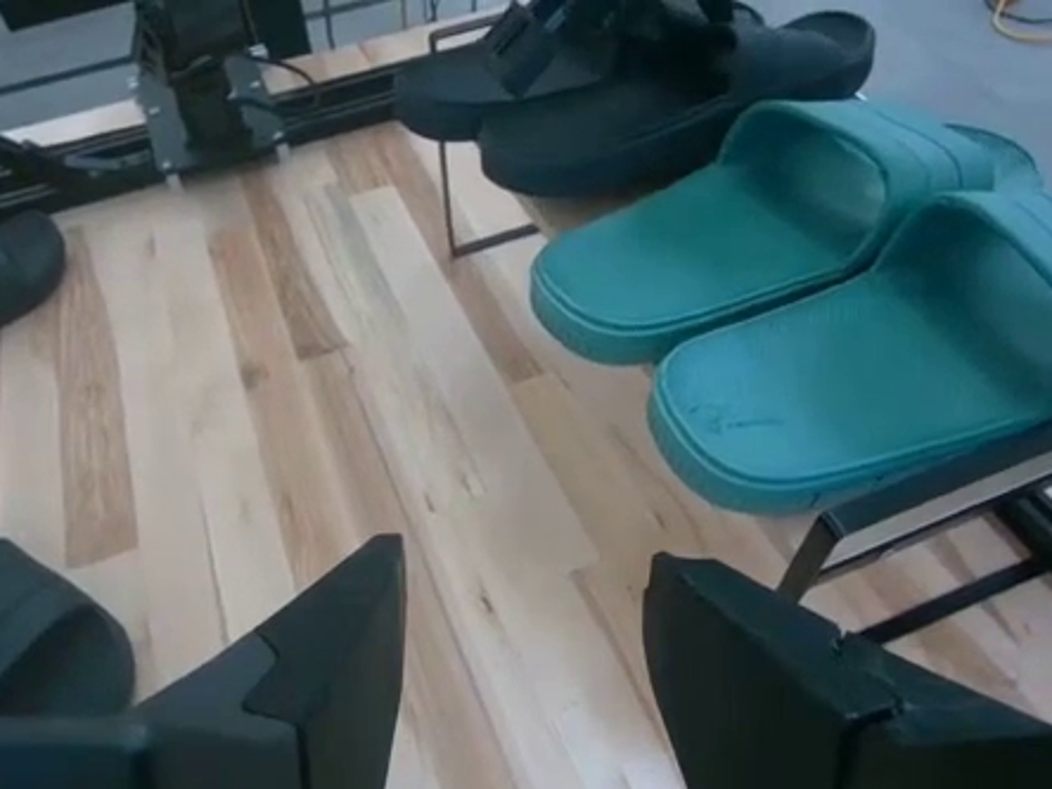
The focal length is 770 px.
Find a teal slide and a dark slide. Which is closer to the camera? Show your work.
Teal slide: pixel (775, 223), depth ~ 36.6 cm
Dark slide: pixel (624, 133), depth ~ 42.0 cm
Comparison: 36.6 < 42.0
Closer to the camera: teal slide
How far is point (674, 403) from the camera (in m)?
0.299
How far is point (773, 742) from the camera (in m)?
0.070
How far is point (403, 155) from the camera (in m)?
0.741
